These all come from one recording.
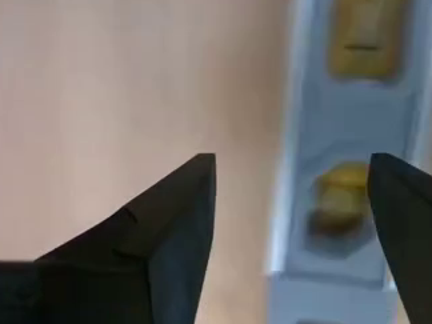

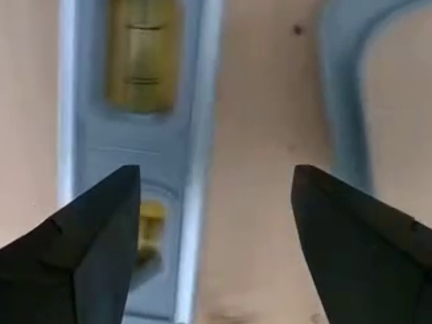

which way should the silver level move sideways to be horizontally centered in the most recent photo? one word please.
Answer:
Right.
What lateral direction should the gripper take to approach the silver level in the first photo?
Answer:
Right.
